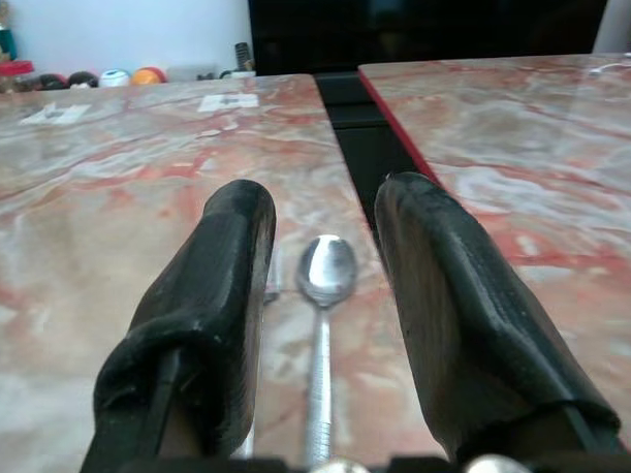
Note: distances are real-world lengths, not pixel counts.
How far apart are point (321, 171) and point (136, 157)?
0.754ft

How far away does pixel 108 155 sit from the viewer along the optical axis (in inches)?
20.00

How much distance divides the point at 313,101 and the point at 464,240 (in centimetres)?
67.0

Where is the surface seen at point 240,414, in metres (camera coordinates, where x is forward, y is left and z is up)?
(0.073, 0.013, -0.032)

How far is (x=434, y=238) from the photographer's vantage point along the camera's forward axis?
0.069 m

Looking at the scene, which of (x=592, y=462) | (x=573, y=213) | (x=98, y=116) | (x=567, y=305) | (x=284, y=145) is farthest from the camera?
(x=98, y=116)

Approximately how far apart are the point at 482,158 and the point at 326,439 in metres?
0.342

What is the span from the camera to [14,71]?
1.175 meters

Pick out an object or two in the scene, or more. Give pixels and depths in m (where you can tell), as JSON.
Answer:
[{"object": "fork", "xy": [274, 278]}, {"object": "spoon", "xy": [323, 276], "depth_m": 0.286}]

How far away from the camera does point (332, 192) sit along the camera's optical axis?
400mm

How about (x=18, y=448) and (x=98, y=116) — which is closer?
(x=18, y=448)

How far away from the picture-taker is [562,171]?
39.5 centimetres

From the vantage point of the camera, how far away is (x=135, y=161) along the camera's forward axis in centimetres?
48.8

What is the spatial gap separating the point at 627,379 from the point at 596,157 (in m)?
0.298

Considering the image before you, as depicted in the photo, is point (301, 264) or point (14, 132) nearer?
point (301, 264)

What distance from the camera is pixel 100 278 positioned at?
11.61 inches

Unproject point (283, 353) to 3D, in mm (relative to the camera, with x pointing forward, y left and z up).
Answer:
(231, 18, -65)

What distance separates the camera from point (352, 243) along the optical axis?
323 mm
